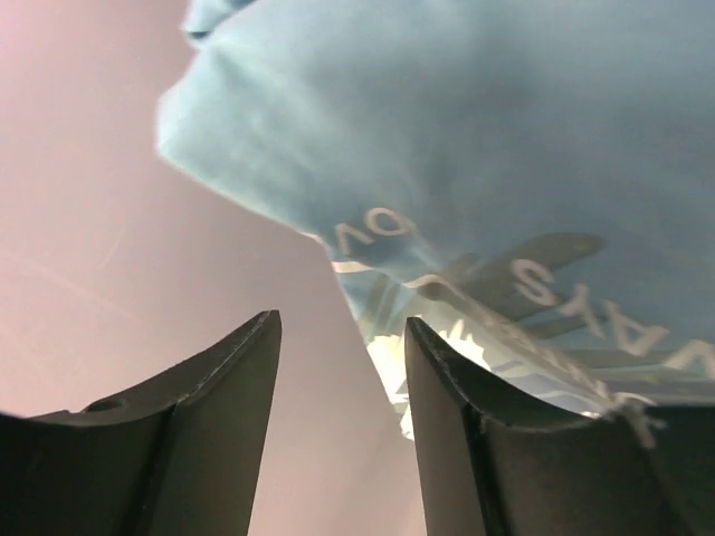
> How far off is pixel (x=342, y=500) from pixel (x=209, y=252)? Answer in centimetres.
19.8cm.
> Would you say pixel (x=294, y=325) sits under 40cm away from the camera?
Yes.
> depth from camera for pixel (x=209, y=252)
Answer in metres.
0.212m.
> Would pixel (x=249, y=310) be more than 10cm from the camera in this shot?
Yes.
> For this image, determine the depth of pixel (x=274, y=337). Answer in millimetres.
139mm.
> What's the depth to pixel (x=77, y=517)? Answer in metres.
0.049m.
